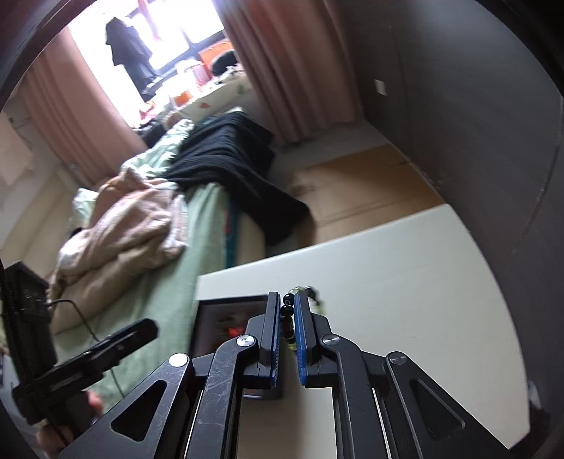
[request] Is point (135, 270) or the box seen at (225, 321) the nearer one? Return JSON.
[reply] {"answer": "box seen at (225, 321)"}
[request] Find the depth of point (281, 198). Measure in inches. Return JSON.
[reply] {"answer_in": 33.0}
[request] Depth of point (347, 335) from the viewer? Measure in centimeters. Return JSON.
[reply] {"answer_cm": 22.2}
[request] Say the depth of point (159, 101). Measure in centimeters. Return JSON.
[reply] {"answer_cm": 170.4}
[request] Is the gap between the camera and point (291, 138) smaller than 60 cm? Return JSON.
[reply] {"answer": false}
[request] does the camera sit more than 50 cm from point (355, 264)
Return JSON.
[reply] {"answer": false}
